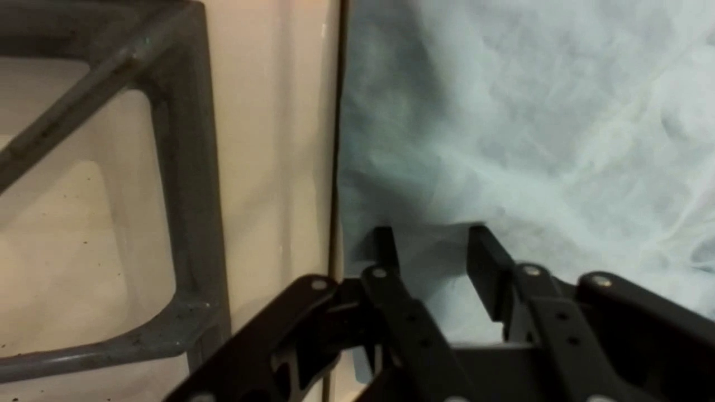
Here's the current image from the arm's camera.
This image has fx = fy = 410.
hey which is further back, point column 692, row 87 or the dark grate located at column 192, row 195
Point column 692, row 87
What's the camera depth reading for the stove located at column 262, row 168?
15.6 cm
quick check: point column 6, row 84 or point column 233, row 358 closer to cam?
Point column 233, row 358
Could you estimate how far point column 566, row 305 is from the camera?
10.1 cm
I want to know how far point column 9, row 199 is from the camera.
15.8 cm
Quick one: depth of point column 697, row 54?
17.6 cm
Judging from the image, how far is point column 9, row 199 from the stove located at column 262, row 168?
9.8 cm
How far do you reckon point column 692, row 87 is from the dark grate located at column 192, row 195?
21.6 cm
